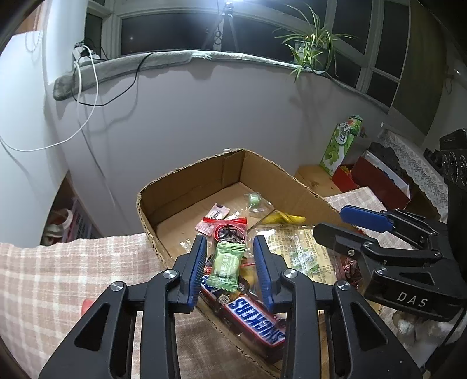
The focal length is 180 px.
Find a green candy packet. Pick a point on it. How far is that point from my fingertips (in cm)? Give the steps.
Where the fingertips would meet: pixel (230, 240), depth ≈ 13.1 cm
Green candy packet: pixel (222, 277), depth ≈ 13.0 cm
Ahead = object depth − fingertip depth = 13.0 − 13.1 = -0.1 cm
Right of the fingertips ≈ -0.6 cm
Down from the fingertips ≈ 3.0 cm
Straight-line distance = √(ahead² + right² + down²) = √((-0.1)² + (-0.6)² + 3.0²) = 3.1 cm
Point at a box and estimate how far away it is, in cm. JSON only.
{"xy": [174, 201], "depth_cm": 21.5}
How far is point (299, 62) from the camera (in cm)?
38.8
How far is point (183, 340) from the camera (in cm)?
12.4
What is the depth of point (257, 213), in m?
0.242
